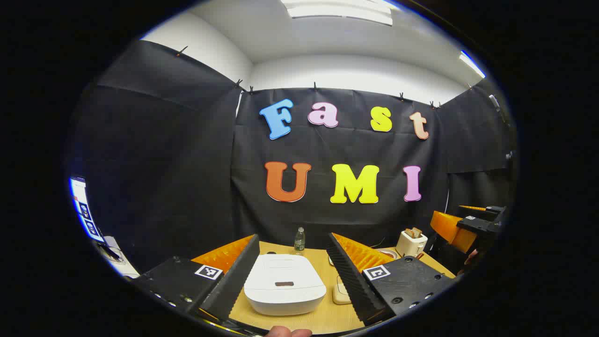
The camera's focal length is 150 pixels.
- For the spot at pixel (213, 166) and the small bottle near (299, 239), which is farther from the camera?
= spot at pixel (213, 166)
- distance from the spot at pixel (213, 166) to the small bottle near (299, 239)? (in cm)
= 72.7
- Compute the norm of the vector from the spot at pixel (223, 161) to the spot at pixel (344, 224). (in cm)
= 95.8
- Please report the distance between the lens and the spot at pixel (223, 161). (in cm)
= 94.8
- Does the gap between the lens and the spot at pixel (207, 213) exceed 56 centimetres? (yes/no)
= Yes
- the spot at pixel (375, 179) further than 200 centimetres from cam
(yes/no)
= No
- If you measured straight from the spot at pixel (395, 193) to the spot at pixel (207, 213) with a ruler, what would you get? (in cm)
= 126.2
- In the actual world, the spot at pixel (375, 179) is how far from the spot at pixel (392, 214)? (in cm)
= 31.7
